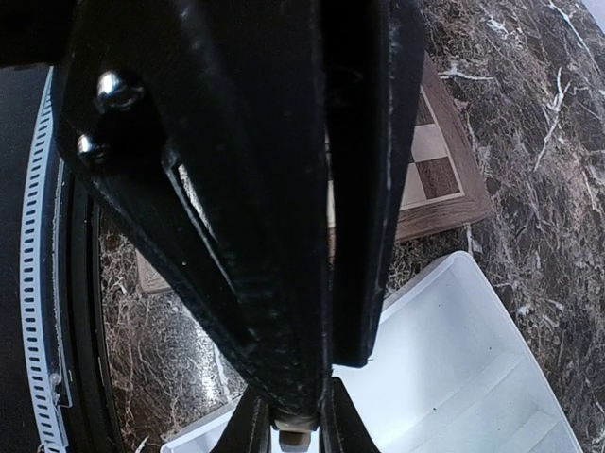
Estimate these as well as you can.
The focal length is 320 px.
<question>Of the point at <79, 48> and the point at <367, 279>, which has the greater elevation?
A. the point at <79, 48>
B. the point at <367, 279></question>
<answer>A</answer>
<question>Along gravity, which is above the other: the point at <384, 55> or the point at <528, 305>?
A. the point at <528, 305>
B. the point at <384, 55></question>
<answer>B</answer>
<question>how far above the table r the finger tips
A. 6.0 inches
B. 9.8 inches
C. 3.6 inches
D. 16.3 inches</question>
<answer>A</answer>
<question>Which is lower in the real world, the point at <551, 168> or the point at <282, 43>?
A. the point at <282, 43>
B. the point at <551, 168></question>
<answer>B</answer>
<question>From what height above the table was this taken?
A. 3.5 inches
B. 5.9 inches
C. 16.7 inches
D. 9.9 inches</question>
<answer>D</answer>
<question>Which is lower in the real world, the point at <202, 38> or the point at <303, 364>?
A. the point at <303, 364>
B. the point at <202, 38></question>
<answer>A</answer>
